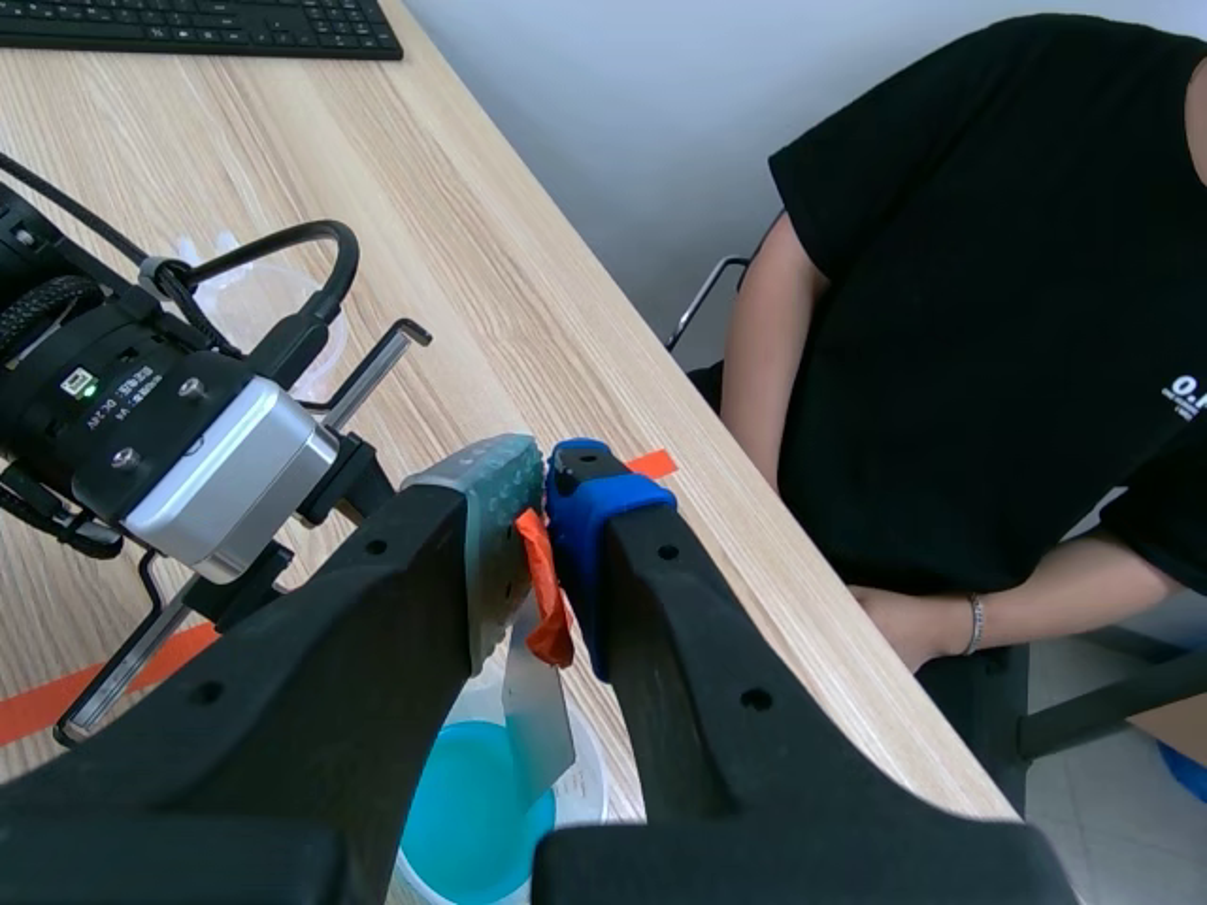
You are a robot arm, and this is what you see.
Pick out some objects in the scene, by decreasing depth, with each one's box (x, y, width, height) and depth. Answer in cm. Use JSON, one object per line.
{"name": "black chair", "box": [664, 234, 543, 580], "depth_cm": 135.2}
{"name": "clear plastic lid", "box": [175, 232, 172, 170], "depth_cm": 49.2}
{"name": "white cup", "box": [396, 656, 213, 249], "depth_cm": 32.9}

